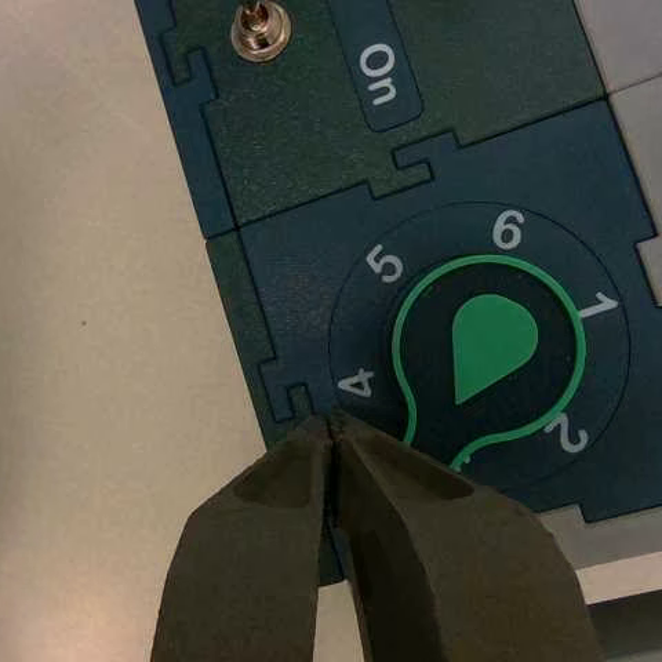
- If a laser dot intended for the knob fell on the metal toggle switch, would the dot be off to the left or right of where it should be?
= left
- If this image were shown on a transparent display and viewed from its back, is the knob to the right or left of the metal toggle switch?
= left
- Using the usual image convention with the origin at the top-left corner, which has a greater row index: the metal toggle switch or the knob?
= the knob
